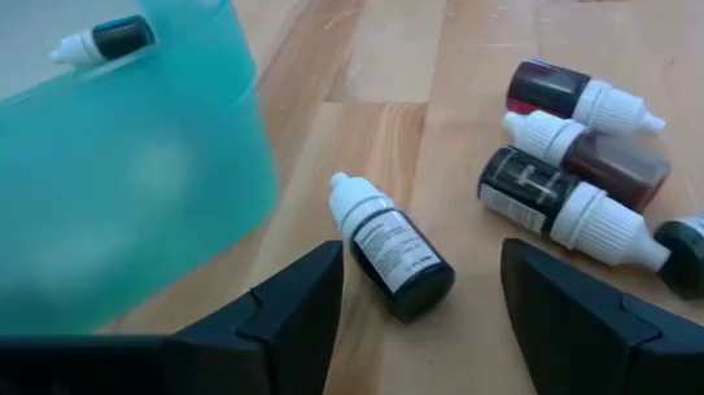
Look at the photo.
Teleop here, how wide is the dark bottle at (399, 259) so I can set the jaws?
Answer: 1.7 cm
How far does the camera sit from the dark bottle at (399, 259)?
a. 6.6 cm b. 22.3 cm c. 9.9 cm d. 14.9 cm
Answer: c.
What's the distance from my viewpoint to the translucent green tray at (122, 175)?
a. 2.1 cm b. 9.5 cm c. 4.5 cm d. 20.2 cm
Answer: b.
